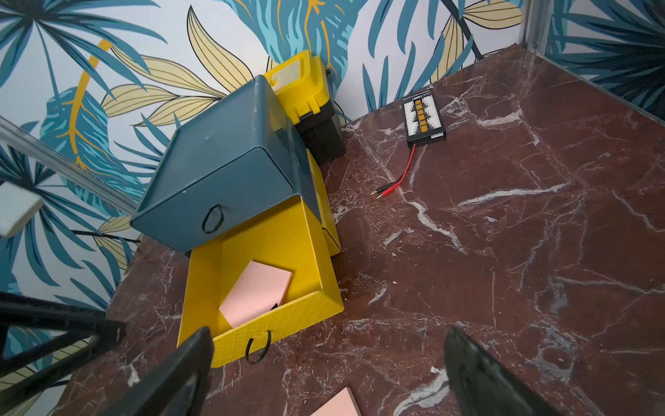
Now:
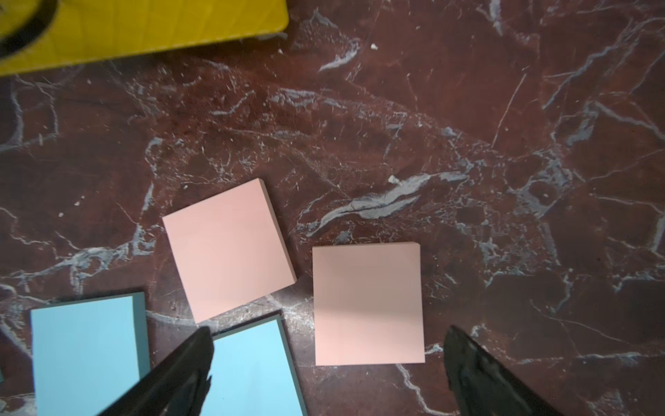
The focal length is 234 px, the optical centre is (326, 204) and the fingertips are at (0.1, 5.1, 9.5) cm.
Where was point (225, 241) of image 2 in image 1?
out of view
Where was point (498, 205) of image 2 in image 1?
[524, 376]
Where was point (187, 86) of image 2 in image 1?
[301, 332]
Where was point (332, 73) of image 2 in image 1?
[375, 304]
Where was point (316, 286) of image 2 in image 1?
out of view
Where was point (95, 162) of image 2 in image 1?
[257, 393]
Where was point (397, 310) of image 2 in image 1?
out of view
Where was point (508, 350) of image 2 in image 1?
out of view
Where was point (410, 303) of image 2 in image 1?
out of view
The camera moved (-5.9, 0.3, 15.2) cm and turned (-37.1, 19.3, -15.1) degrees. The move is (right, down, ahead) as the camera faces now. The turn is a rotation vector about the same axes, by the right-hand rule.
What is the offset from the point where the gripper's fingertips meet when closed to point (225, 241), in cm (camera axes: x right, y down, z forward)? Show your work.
In image 1: out of view, so can't triangulate
Depth by eye ≈ 17.4 cm
Right of the camera ≈ -7.5 cm
Down from the camera ≈ 2.5 cm
From the fingertips = (right, down, depth) - fingertips = (-7.5, 2.5, 17.4) - (0.1, 5.1, 9.5) = (-7.6, -2.6, 7.9) cm
Would the fingertips close on that exact spot? no
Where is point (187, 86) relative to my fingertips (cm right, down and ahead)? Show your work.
In image 1: (301, 332)
Lens distortion: small, but non-square pixels can throw off triangulation
Depth by eye ≈ 19.0 cm
Right of the camera ≈ -11.3 cm
Down from the camera ≈ -9.0 cm
From the fingertips = (right, down, depth) - fingertips = (-11.3, -9.0, 19.0) - (0.1, 5.1, 9.5) = (-11.4, -14.1, 9.5) cm
Would the fingertips close on that exact spot? no
